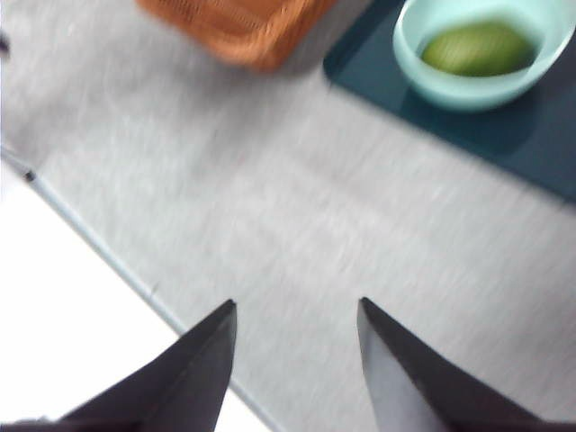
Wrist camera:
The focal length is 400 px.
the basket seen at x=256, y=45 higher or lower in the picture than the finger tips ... higher
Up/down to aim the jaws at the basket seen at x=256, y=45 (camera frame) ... up
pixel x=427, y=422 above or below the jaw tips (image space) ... below
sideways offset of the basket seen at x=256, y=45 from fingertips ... left: 3.3 centimeters
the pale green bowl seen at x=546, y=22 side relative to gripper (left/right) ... right
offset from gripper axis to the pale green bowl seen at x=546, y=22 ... right: 18.5 centimeters, up: 9.7 centimeters
